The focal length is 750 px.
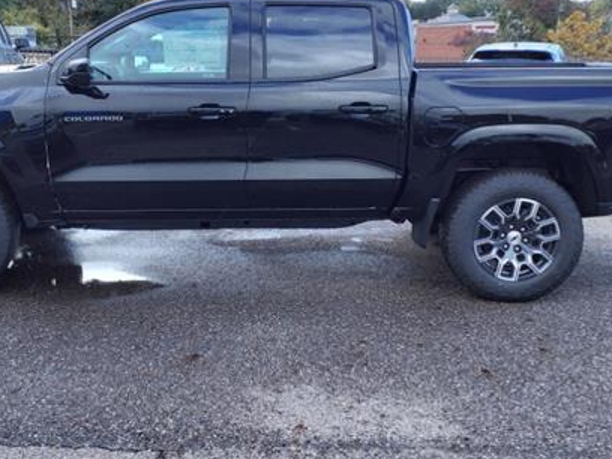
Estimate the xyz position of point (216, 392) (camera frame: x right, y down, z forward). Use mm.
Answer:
(-442, 801, 3706)

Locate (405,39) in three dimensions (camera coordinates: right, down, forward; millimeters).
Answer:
(651, -1243, 4888)

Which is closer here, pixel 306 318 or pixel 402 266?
pixel 306 318

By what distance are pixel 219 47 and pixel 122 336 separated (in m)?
1.93

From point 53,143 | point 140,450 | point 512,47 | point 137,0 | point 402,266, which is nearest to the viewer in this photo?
point 140,450

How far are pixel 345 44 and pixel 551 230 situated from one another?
1.80 m

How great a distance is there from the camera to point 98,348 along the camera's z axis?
4.17 m

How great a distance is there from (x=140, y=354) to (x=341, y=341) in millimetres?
1142

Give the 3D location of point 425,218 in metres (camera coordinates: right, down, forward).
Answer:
(0.79, -0.08, 5.01)

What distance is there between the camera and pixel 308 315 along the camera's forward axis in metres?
4.73

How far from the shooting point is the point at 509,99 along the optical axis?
15.6 feet

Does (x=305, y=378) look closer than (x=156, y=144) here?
Yes

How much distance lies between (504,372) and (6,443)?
96.9 inches

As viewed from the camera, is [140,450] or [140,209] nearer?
[140,450]

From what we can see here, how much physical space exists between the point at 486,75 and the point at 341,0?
3.49ft

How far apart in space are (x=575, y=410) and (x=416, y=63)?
2559 millimetres

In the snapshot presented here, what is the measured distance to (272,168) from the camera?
481cm

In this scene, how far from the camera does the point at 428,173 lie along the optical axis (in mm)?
4853

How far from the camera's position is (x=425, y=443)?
3305 millimetres

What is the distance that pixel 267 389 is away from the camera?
3.76m

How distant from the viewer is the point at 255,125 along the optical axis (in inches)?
186

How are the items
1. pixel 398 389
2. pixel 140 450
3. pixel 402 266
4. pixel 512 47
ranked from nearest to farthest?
pixel 140 450 → pixel 398 389 → pixel 402 266 → pixel 512 47

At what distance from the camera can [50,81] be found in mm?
4626
